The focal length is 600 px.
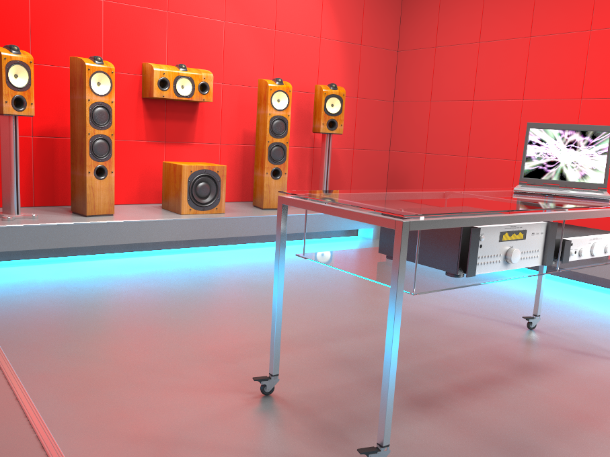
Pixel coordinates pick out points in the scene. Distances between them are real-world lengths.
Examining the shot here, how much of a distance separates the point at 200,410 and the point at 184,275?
1757 millimetres

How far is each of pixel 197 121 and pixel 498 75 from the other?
102 inches

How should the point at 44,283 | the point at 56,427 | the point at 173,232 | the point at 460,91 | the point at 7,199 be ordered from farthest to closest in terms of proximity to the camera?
the point at 460,91
the point at 173,232
the point at 7,199
the point at 44,283
the point at 56,427

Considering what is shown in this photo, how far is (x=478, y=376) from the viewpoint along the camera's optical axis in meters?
2.28

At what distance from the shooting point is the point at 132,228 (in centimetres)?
390

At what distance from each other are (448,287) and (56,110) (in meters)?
3.54

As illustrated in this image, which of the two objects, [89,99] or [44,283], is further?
[89,99]

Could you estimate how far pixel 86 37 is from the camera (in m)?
4.29

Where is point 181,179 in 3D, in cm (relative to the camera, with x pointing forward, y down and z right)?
(425, -35, -89)

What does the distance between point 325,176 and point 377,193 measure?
3161 mm

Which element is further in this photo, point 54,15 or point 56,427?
point 54,15

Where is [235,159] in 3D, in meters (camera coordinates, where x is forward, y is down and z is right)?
(5.18, -0.60, -0.60)

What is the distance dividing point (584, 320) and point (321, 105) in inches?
108

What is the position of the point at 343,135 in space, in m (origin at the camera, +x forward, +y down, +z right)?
(5.85, -0.91, 0.37)

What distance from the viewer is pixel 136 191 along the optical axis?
4.69 m

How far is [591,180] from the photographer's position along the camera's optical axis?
250 centimetres

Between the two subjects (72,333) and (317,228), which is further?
(317,228)

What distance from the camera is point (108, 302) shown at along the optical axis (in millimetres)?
2917

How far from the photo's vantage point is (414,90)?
5945 mm

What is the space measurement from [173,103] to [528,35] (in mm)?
2936

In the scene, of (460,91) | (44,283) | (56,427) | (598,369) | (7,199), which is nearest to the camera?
(56,427)

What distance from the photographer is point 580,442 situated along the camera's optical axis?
71.5 inches

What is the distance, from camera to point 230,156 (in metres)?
5.14
